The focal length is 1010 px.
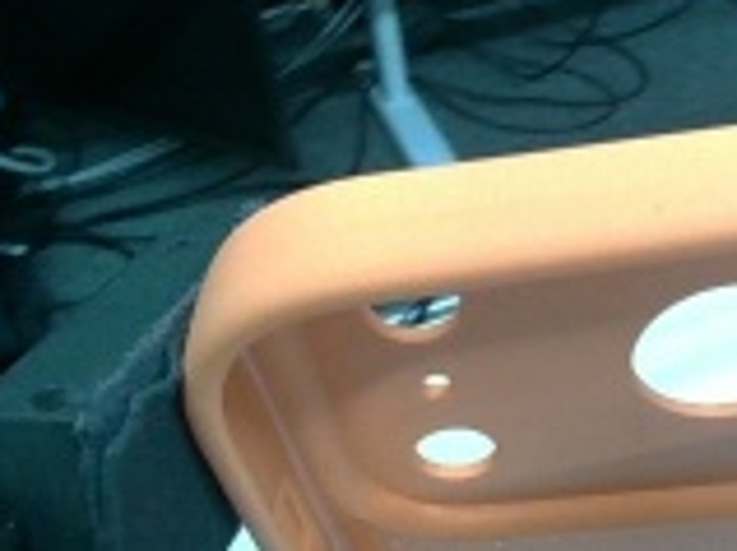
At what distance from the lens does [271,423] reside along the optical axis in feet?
0.274

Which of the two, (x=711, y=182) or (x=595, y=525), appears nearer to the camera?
(x=711, y=182)

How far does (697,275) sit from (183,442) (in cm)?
4.1

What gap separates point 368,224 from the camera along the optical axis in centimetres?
6.9

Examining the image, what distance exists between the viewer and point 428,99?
5.655ft

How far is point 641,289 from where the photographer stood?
0.245ft

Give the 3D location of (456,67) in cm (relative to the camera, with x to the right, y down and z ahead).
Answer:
(15.9, -37.1, 178.2)

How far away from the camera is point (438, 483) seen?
0.296 ft

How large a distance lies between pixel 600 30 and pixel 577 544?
1821mm

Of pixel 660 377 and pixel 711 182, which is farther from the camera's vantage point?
pixel 660 377

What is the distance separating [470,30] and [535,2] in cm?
15.3

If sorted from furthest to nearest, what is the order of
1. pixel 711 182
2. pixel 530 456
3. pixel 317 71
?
pixel 317 71
pixel 530 456
pixel 711 182

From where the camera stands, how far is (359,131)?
1698 millimetres

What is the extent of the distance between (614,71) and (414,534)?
1.702 m

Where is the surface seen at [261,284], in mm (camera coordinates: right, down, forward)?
(-7, 1, 70)

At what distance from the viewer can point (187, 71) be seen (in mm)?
1402

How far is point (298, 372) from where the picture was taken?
8.3cm

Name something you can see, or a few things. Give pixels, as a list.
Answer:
- case [720,414]
